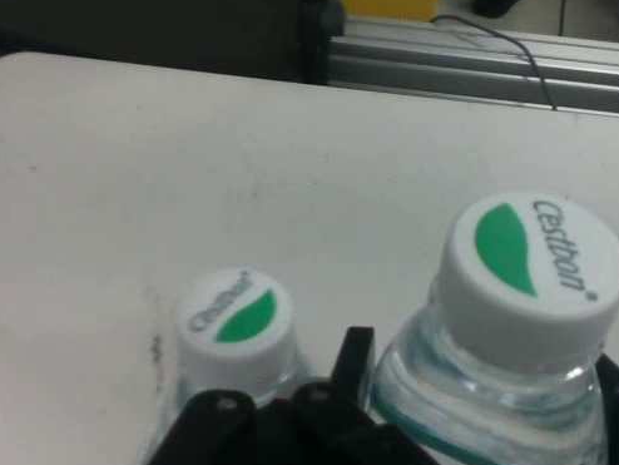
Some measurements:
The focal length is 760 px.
Looking at this photo, what's the depth of pixel (128,43)? Round it.

The camera is 67 cm from pixel (128,43).

What's the z-distance of pixel (400,236) from the camera? Round it.

48 cm or so.

For this image, determine the depth of pixel (105,313). Round it.

About 43 cm from the camera.

Find the depth of pixel (33,156). Round it.

Depth: 53 cm.

what is distance of pixel (105,93) to the camera
Round it.

The camera is 58 cm from pixel (105,93).

